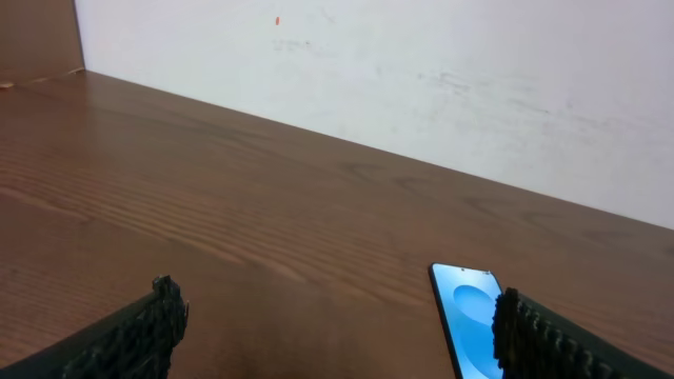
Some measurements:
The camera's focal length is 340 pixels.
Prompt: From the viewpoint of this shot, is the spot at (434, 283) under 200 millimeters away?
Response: no

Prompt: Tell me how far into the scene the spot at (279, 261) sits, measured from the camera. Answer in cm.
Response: 33.3 centimeters

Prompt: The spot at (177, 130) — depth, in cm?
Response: 51.3 centimeters

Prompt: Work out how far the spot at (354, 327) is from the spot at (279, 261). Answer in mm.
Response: 96 millimeters

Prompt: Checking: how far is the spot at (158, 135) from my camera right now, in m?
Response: 0.488 meters

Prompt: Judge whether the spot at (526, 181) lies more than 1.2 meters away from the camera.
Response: no

